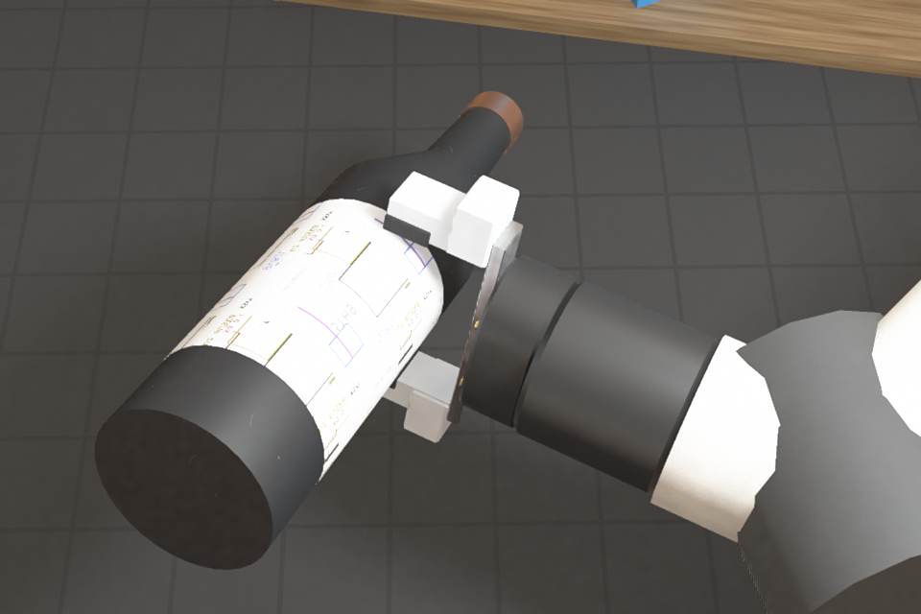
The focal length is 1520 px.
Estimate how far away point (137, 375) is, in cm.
81.9
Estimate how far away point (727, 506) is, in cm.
60.7
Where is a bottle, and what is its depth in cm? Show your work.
Pixel: (292, 358)
Edge pixels: (262, 256), (393, 379)
Size in pixels = sqrt((393 - 262)**2 + (379 - 256)**2) = 180 px
True size ~ 7.3 cm
Depth = focal length * true size / size in pixels = 1520 * 7.3 / 180 = 61.6 cm
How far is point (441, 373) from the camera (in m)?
0.691
